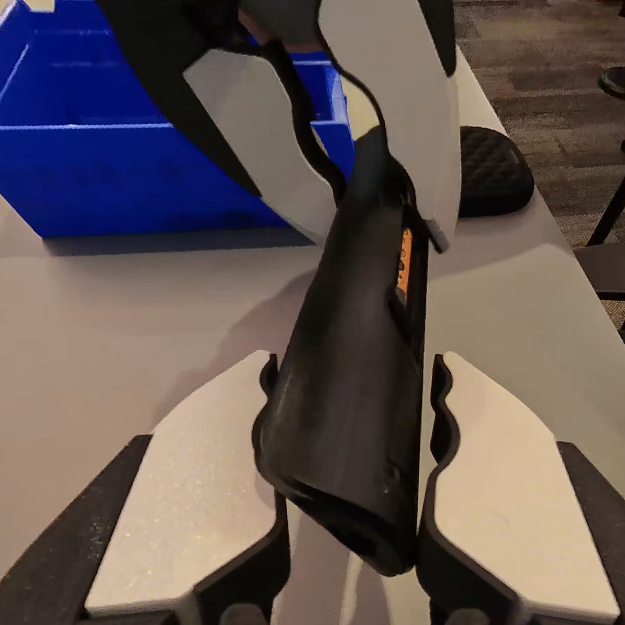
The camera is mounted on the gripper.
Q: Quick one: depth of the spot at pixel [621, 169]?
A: 165.1 cm.
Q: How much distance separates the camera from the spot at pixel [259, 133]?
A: 15.4 cm.
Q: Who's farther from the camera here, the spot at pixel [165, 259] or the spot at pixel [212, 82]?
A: The spot at pixel [165, 259].
